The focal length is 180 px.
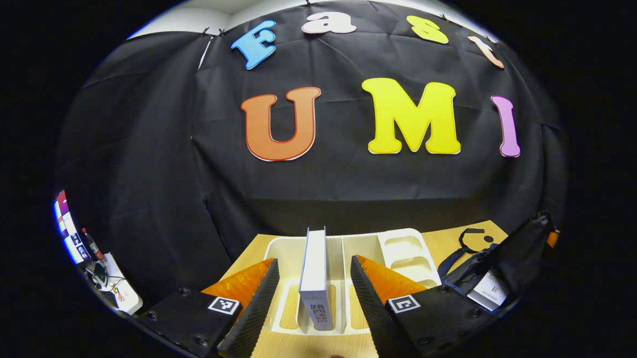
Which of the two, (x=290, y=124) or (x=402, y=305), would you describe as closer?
(x=402, y=305)

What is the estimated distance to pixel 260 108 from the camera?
550 millimetres

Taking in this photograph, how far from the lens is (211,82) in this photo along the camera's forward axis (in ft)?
1.761

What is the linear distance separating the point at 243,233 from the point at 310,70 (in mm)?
818

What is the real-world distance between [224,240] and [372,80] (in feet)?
3.296

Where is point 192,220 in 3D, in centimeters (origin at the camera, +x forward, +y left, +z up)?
(58.7, 55.4, -19.8)

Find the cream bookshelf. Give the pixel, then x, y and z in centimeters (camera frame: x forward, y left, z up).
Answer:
(402, 244), at (30.9, -17.9, -15.4)

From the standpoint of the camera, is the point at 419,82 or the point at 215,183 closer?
the point at 419,82

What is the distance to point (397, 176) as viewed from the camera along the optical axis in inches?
20.73

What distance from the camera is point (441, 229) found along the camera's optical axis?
21.17 inches

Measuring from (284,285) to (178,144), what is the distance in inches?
28.13

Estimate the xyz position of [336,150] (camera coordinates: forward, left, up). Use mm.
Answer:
(548, -57, 104)

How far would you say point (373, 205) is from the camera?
0.550 metres

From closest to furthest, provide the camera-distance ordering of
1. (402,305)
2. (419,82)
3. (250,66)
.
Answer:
(402,305)
(419,82)
(250,66)

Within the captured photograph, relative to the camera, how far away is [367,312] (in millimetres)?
70

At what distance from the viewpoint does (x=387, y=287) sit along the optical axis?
3.19 inches

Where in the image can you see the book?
(315, 279)

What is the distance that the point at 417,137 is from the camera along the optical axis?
487 millimetres

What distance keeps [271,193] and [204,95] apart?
23.00 inches
